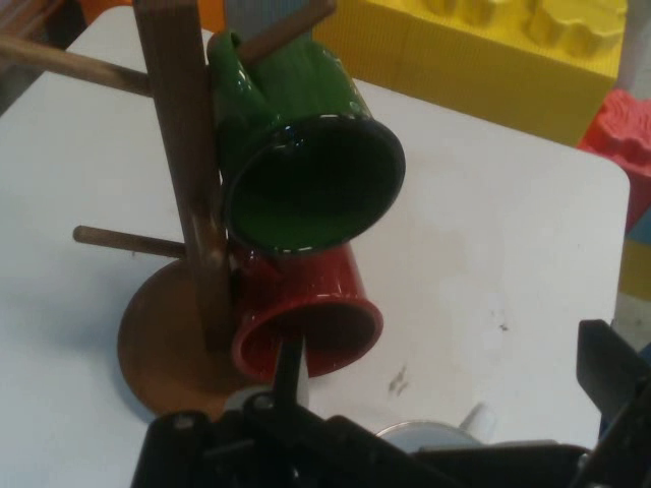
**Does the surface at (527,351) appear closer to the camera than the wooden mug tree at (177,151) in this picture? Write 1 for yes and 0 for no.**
0

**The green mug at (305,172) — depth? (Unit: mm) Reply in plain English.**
The camera sees the green mug at (305,172) at a depth of 333 millimeters.

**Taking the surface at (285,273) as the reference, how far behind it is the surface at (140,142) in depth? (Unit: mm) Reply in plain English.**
Taking the surface at (285,273) as the reference, the surface at (140,142) is farther away by 207 millimeters.

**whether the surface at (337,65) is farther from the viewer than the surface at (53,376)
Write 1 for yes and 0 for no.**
0

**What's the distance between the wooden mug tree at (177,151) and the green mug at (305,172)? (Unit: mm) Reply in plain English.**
Taking depth into account, the wooden mug tree at (177,151) and the green mug at (305,172) are 81 millimeters apart.

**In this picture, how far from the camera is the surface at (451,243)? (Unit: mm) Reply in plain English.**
By my estimate, the surface at (451,243) is 541 millimeters from the camera.

